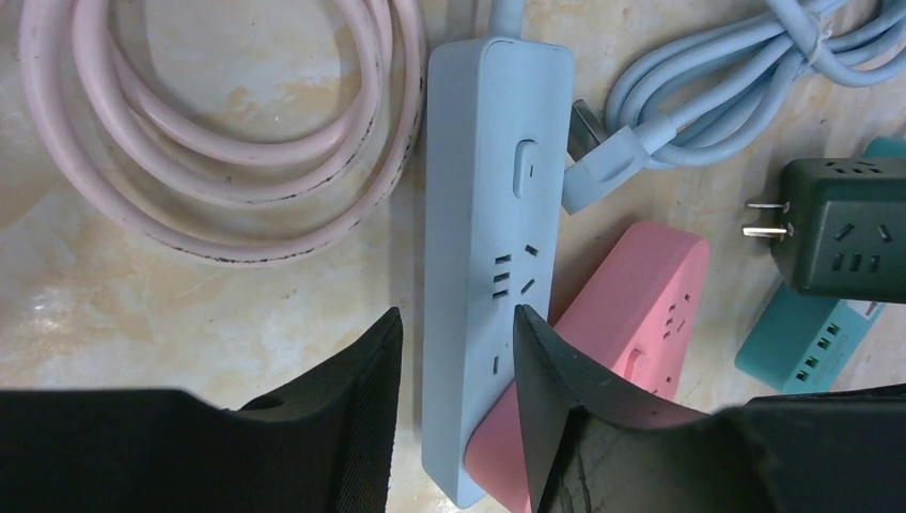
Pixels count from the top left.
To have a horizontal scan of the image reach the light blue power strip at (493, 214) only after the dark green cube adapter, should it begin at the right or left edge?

Right.

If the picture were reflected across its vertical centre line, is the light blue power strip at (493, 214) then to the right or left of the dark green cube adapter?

Right.

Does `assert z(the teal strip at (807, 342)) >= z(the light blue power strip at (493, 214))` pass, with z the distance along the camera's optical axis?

Yes.

